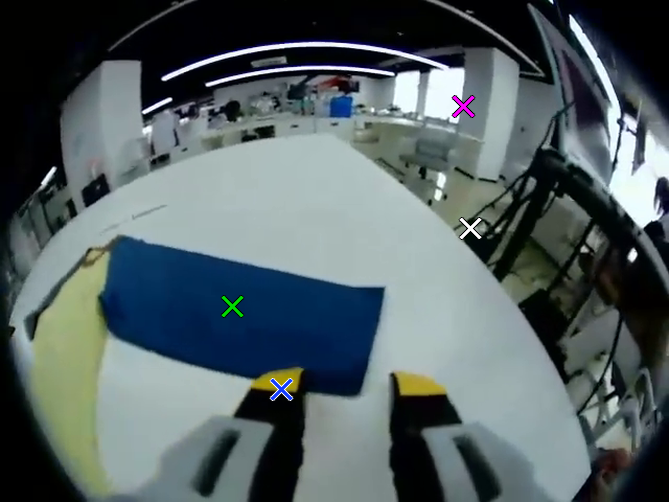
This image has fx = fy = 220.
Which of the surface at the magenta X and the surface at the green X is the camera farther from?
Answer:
the surface at the magenta X
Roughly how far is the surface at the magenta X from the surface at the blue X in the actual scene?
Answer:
4291 mm
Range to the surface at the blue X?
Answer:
83 mm
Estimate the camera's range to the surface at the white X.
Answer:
1228 mm
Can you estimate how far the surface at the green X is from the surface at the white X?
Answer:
1431 mm
